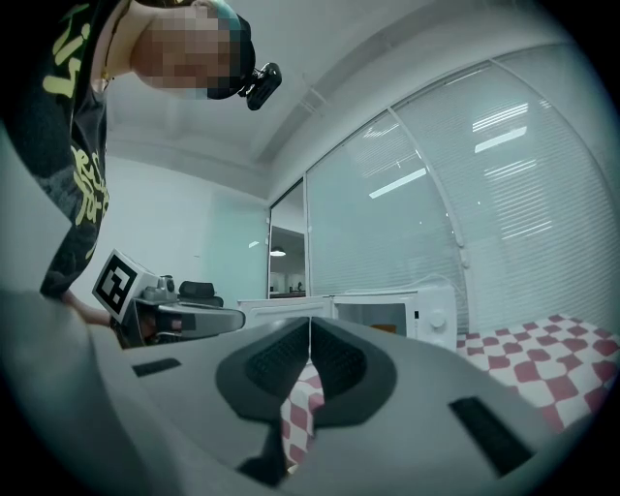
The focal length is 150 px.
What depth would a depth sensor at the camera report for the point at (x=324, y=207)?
~1.32 meters.

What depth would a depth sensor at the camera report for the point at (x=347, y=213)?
~1.10 meters.

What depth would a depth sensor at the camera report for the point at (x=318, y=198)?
~1.41 meters.

